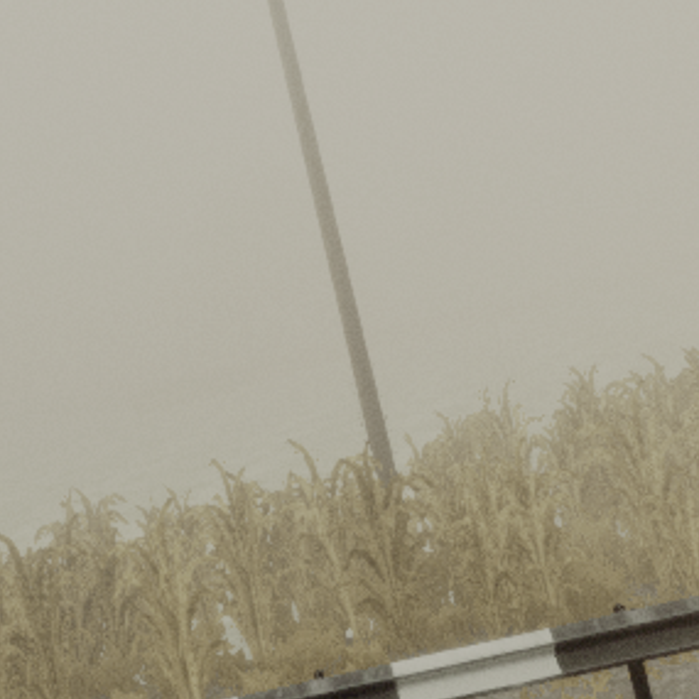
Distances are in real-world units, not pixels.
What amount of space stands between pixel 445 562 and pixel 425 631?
2.44ft

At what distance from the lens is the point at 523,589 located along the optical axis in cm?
712

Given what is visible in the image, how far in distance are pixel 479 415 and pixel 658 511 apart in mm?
4376

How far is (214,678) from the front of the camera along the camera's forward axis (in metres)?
7.89

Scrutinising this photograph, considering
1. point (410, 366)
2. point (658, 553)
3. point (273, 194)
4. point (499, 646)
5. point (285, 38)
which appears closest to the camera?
point (499, 646)

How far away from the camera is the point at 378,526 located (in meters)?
7.44

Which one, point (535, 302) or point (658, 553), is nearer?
point (658, 553)

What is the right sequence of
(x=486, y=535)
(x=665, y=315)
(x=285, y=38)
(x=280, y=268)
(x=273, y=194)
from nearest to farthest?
(x=486, y=535), (x=285, y=38), (x=665, y=315), (x=280, y=268), (x=273, y=194)

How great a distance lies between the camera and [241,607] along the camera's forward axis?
7976mm

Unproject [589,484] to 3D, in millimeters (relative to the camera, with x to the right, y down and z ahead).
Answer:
(2839, 1592, 9798)

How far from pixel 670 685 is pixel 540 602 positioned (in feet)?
4.52

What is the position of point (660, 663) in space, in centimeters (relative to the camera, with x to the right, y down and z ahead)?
(236, 240, 640)

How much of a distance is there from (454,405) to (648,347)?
27.1ft

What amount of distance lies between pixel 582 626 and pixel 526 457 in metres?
6.59

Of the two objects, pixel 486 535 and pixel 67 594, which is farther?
pixel 67 594

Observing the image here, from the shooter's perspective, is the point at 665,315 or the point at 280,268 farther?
the point at 280,268
